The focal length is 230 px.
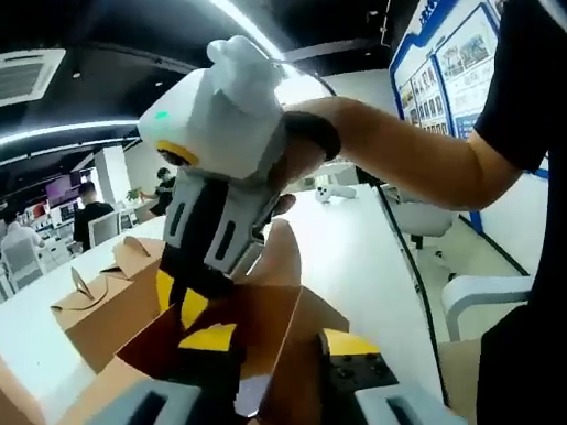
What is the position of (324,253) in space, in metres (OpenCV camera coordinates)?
(0.068, 0.068, 0.377)

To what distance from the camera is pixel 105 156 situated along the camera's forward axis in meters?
4.322

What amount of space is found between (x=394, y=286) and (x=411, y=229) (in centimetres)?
127.4

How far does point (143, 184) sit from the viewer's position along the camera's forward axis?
5.138 m

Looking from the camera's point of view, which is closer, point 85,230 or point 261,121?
point 261,121

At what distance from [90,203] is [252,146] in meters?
2.375

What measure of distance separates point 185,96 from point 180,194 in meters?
0.088

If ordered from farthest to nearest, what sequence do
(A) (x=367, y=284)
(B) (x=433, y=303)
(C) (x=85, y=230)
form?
(C) (x=85, y=230), (B) (x=433, y=303), (A) (x=367, y=284)

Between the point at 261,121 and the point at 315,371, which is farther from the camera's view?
the point at 261,121

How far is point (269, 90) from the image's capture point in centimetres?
10.5

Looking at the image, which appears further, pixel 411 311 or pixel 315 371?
pixel 411 311

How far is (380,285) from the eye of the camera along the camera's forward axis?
0.842 ft

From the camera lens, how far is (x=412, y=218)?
133.6 centimetres

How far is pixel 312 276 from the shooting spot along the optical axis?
0.313 meters

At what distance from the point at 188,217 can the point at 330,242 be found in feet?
0.986

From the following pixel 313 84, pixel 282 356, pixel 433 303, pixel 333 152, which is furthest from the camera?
pixel 313 84

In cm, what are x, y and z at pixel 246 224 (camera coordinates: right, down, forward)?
(-2.4, 0.7, 14.7)

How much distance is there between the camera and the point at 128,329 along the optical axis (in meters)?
0.175

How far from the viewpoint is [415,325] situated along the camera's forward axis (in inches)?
6.97

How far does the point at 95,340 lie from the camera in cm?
13.5

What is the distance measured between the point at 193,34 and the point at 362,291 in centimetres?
322.2

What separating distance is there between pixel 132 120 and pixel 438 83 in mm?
5235

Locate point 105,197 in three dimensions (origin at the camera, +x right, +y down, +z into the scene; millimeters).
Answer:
(-4481, -436, 4556)
